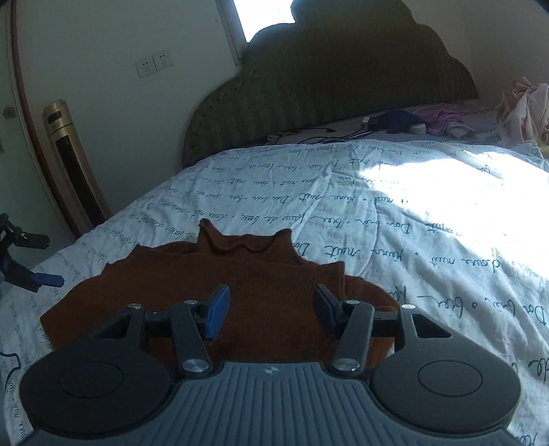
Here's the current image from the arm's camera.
Q1. Find the depth of the green headboard seen at [329, 86]. (Unit: inches)
A1. That's 44.3 inches.

Q2. Range to the bed seen at [395, 220]? (Unit: inches)
A2. 13.2 inches or so.

Q3. Measure how far the green headboard seen at [329, 86] and the bed seen at [395, 220] are from each other. (Unit: inches)
A3. It's about 42.0 inches.

